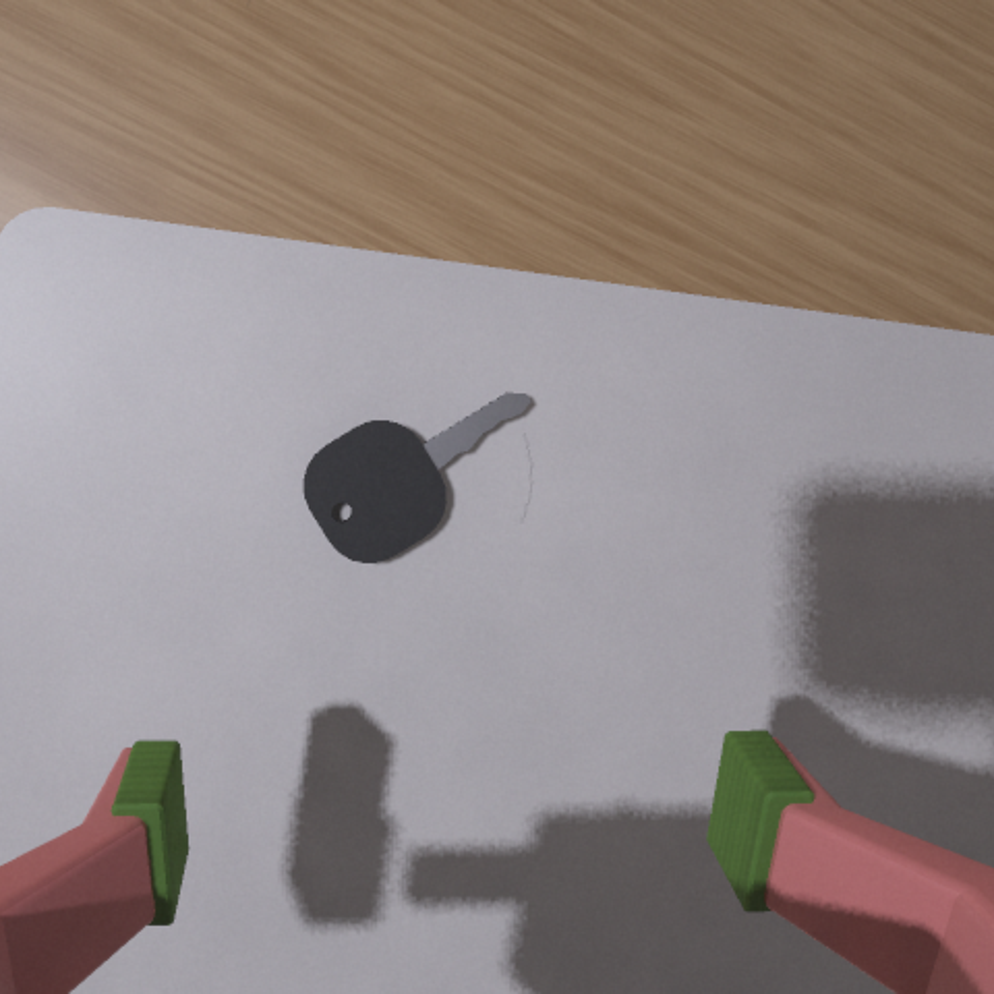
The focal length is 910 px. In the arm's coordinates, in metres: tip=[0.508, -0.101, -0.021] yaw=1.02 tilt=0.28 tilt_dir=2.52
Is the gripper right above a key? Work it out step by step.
Key: at (390, 481)
Spot straight below the gripper: (417, 691)
Offset right in the image ≈ -0.006 m
Offset up in the image ≈ 0.044 m
Image right, in the arm's axes = (cos(yaw), sin(yaw)) = (cos(1.02), sin(1.02)) = (0.523, 0.852)
Image up, in the arm's axes = (-sin(yaw), cos(yaw)) = (-0.852, 0.523)
Move = offset right * image right + offset up * image up = -0.006 * (0.523, 0.852) + 0.044 * (-0.852, 0.523) = (-0.041, 0.018) m
Goal = tip + move = (0.508, -0.101) + (-0.041, 0.018) = (0.467, -0.083) m
Distance to move = sqrt((-0.041)^2 + 0.018^2) = 0.045 m
Lined up (within 0.02 m)? 0.045 >= 0.02, so no
